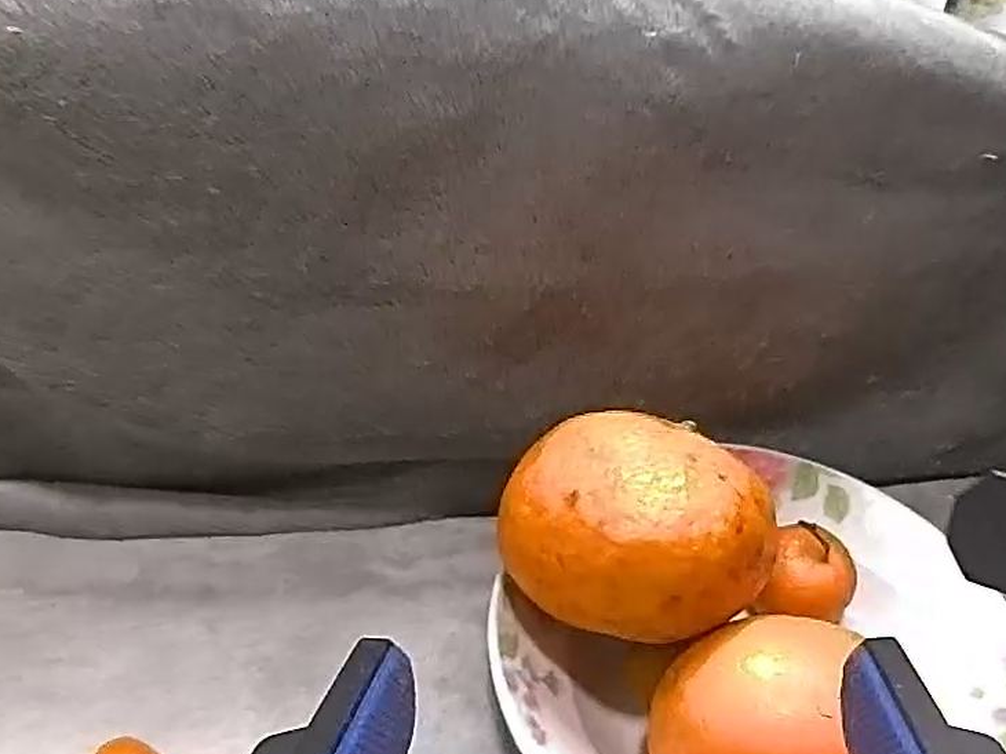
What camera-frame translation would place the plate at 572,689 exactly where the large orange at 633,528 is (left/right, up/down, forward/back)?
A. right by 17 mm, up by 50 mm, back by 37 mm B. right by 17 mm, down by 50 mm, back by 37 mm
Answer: A
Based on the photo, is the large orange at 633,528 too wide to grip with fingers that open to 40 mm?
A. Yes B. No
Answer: A
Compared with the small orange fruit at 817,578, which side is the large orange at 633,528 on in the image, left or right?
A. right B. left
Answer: B
